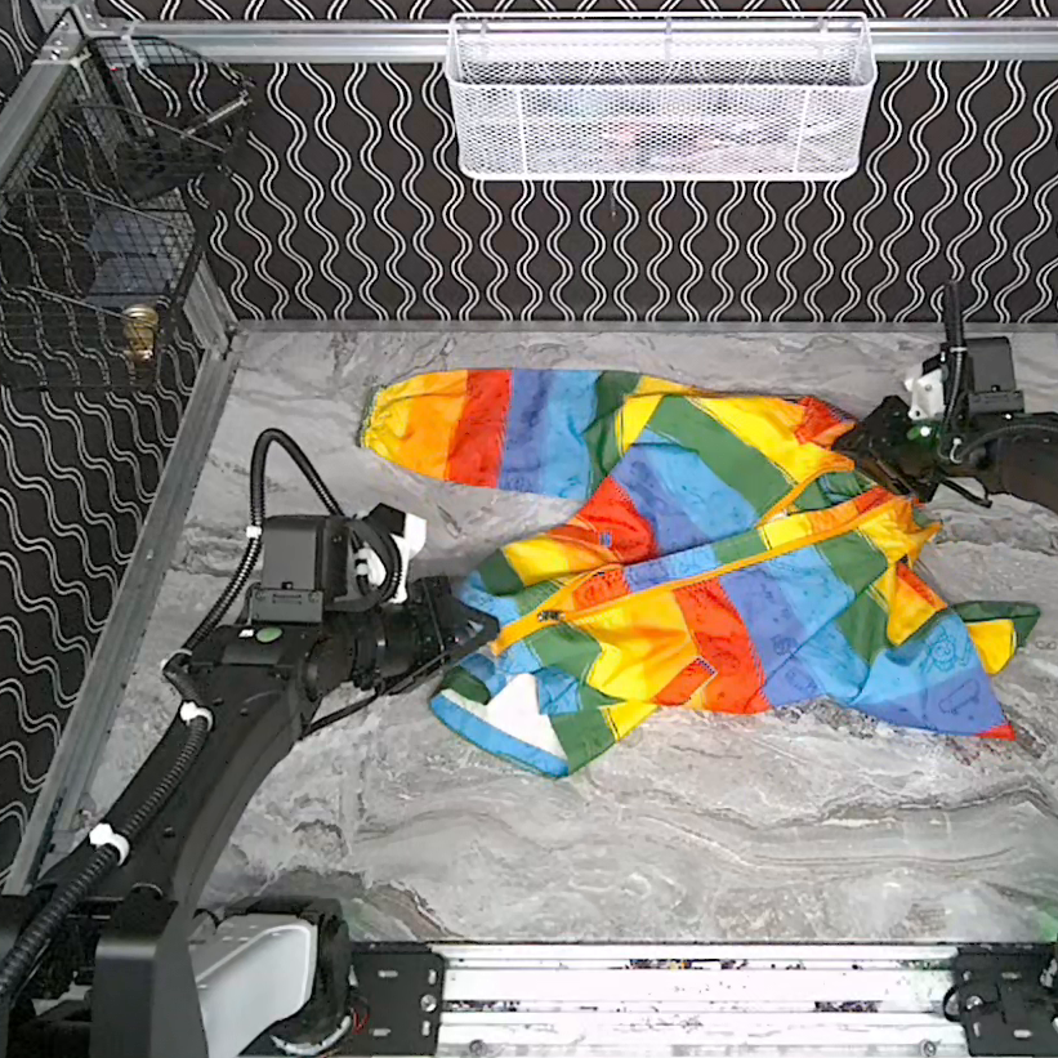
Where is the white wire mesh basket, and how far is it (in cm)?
(772, 112), 96.4 cm
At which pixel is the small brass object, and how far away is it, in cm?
(139, 318), 82.3 cm
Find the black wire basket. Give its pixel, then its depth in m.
(75, 271), 0.955 m
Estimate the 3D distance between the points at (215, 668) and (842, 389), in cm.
79.2
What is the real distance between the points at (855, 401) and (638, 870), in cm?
58.6
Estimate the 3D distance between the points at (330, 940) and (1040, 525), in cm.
79.5
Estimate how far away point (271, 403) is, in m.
1.143
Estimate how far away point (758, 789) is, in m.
0.866
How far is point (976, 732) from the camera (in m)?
0.886
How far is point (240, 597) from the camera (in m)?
0.675
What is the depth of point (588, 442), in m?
1.095
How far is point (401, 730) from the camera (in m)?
0.898
